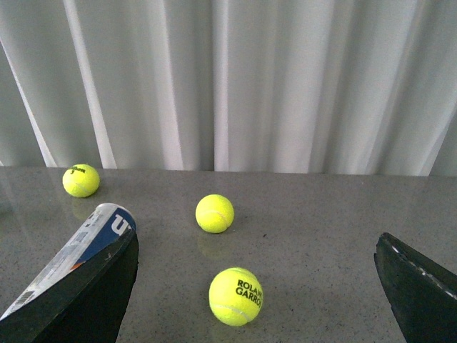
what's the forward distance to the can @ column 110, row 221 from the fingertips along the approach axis 0.251m in the pointing direction.
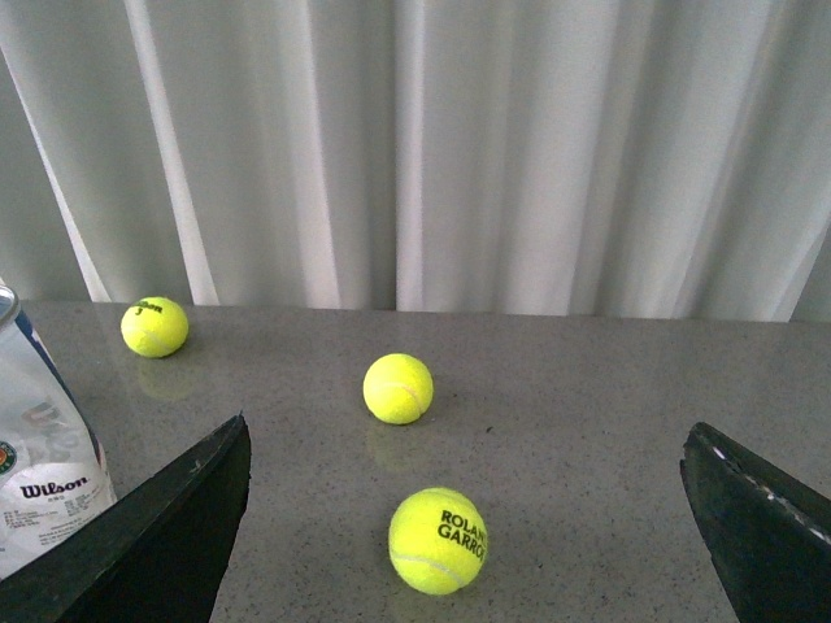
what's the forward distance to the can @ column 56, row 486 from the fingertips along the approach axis 0.124m in the pointing direction.
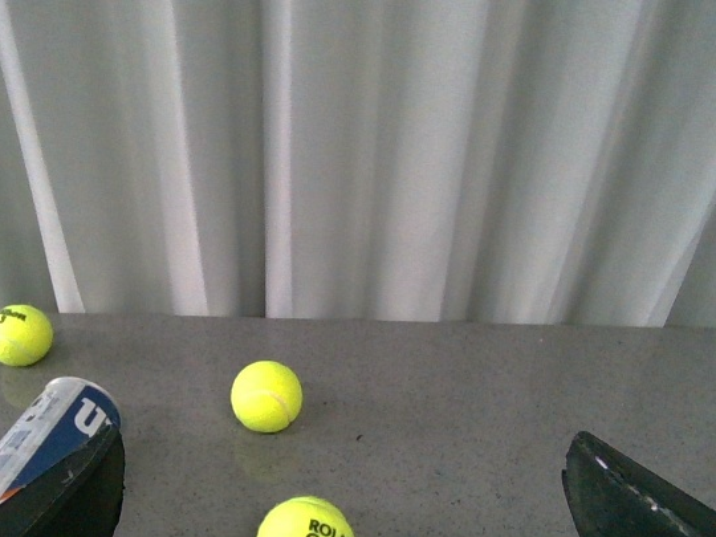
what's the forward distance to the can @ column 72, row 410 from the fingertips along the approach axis 0.249m in the pointing direction.
